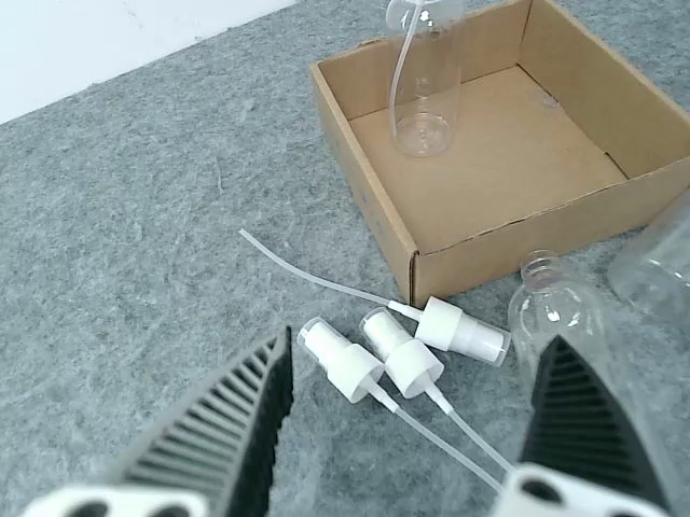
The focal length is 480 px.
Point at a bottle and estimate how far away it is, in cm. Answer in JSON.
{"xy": [423, 26], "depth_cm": 27.9}
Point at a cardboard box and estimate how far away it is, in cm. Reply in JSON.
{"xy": [537, 172], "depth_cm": 32.4}
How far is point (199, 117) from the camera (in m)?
0.402
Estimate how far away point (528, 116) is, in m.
0.352
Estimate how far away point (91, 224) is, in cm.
35.2
